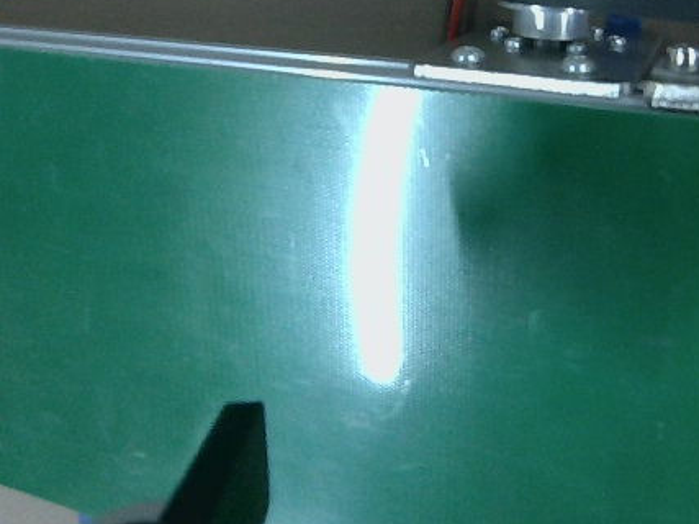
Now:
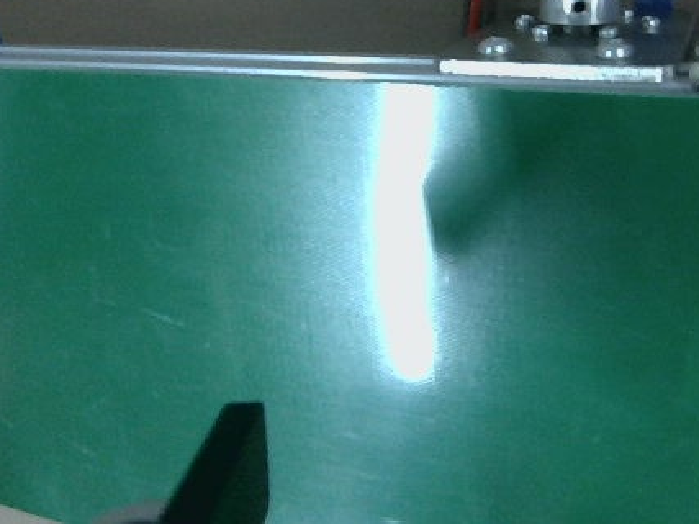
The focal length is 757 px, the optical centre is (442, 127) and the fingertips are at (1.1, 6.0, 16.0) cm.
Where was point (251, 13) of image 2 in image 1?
[241, 8]
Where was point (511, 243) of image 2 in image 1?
[483, 243]
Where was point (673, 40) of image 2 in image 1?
[636, 59]
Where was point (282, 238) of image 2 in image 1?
[262, 230]
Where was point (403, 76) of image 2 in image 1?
[380, 78]
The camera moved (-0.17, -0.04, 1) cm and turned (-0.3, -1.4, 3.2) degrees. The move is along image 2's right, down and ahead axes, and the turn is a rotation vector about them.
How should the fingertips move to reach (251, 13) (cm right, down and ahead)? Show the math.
Same point in image 1: (241, 8)
Lens distortion: small
With the camera's turn undone = (241, 8) rotated by (0.3, 1.4, -3.2) degrees = (254, 16)
Shift in x = 254 − 251 = 3 px, too small to triangulate
Depth ≈ 24.8 cm
Right of the camera = (x − centre x) × depth / focal length = (251 − 442) × 24.8 / 757 = -6.3 cm
Down from the camera = (y − centre y) × depth / focal length = (13 − 127) × 24.8 / 757 = -3.7 cm
From the fingertips = (right, down, depth) − fingertips = (-6.3, -3.7, 24.8) − (1.1, 6.0, 16.0) = (-7.4, -9.7, 8.8) cm
Between the fingers? no
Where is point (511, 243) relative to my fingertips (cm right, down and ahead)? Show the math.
Same point in image 1: (483, 243)
Lens distortion: small
With the camera's turn undone = (483, 243) rotated by (0.3, 1.4, -3.2) degrees = (508, 236)
Shift in y = 236 − 243 = -7 px, too small to triangulate
Depth ≈ 16.3 cm
Right of the camera = (x − centre x) × depth / focal length = (511 − 442) × 16.3 / 757 = 1.5 cm
Down from the camera = (y − centre y) × depth / focal length = (243 − 127) × 16.3 / 757 = 2.5 cm
From the fingertips = (right, down, depth) − fingertips = (1.5, 2.5, 16.3) − (1.1, 6.0, 16.0) = (0.4, -3.5, 0.3) cm
Between the fingers? no
